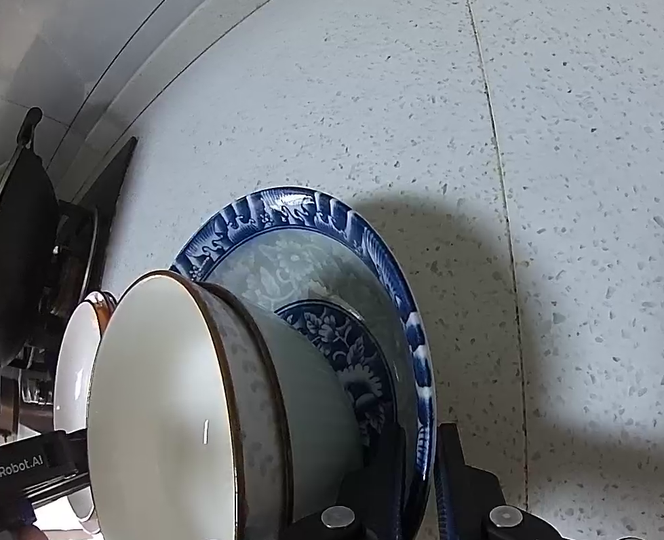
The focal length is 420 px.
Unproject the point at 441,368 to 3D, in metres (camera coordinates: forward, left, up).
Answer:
(0.144, -0.039, -0.035)

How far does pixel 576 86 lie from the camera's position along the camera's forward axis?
0.446 ft

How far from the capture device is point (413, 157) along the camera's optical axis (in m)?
0.18

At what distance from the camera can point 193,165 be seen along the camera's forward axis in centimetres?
33.5

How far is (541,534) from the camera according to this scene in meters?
0.06

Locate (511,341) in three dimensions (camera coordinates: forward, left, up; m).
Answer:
(0.129, -0.059, -0.023)

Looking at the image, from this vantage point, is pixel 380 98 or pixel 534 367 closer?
pixel 534 367

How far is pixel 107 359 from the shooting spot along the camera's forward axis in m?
0.15

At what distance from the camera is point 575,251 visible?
0.399 ft

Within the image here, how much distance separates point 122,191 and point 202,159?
22.1 cm

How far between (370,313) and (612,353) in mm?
81

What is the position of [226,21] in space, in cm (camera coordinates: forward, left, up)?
(38.7, 12.6, 26.9)

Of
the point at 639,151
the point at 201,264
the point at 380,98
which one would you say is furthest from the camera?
the point at 380,98

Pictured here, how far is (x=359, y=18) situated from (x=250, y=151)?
115 mm

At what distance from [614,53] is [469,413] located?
15.8 centimetres

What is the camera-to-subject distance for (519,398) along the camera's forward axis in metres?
0.12

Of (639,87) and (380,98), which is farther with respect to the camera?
(380,98)

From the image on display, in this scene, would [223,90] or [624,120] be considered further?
[223,90]

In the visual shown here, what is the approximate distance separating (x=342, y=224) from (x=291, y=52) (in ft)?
0.71

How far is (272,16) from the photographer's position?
0.34m

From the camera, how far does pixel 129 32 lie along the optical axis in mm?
395

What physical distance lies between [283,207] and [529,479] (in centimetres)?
12.6

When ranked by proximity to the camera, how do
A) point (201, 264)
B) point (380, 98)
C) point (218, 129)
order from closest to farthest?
point (201, 264)
point (380, 98)
point (218, 129)
